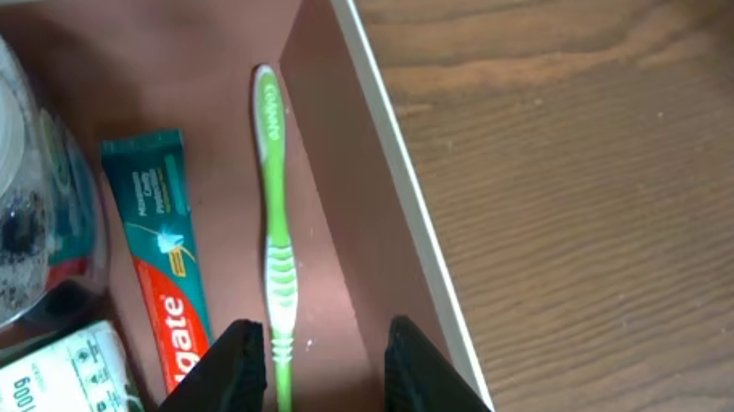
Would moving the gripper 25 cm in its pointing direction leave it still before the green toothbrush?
No
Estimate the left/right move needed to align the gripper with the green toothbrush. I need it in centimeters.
Left 1.9 cm
